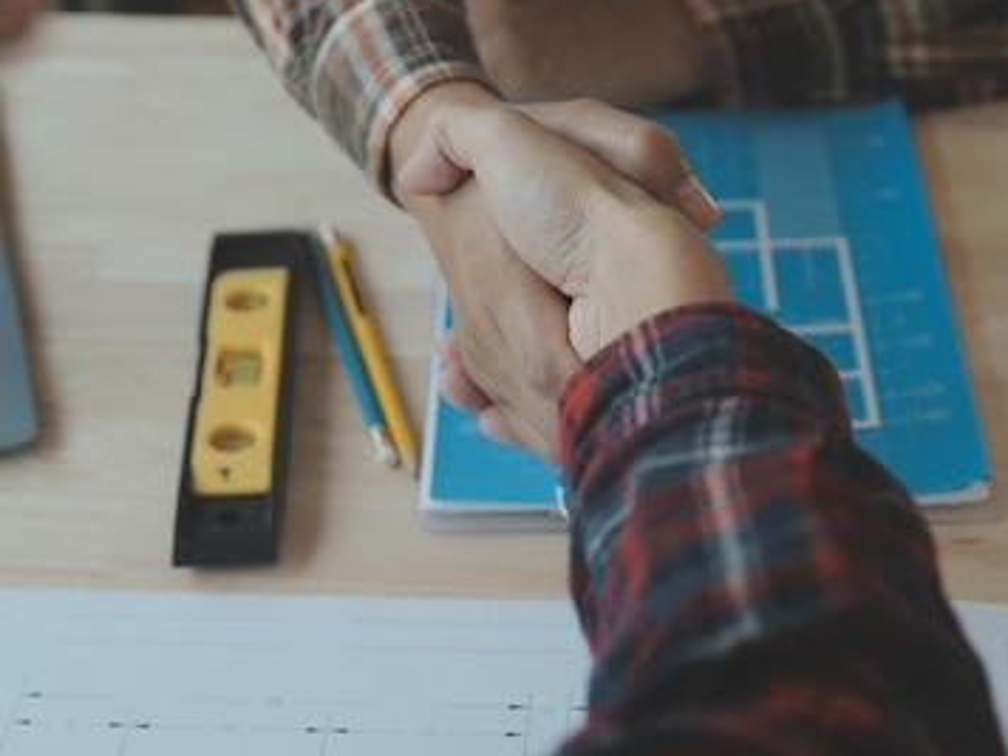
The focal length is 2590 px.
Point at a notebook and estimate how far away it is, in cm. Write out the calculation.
Pixel: (811, 281)
Opposite edges: (420, 496), (930, 230)
Size in the image = sqrt((930 - 420)^2 + (496 - 230)^2) = 575 px
Actual size ≈ 25.5 cm
Depth = focal length * actual size / size in the image = 2590 * 25.5 / 575 = 114.9 cm
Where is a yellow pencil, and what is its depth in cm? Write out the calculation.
Pixel: (369, 349)
Opposite edges: (327, 225), (414, 474)
Size in the image = sqrt((414 - 327)^2 + (474 - 225)^2) = 264 px
Actual size ≈ 11.3 cm
Depth = focal length * actual size / size in the image = 2590 * 11.3 / 264 = 110.9 cm
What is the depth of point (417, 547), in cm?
103.9
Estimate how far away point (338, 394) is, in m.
1.101
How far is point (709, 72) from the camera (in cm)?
128.6
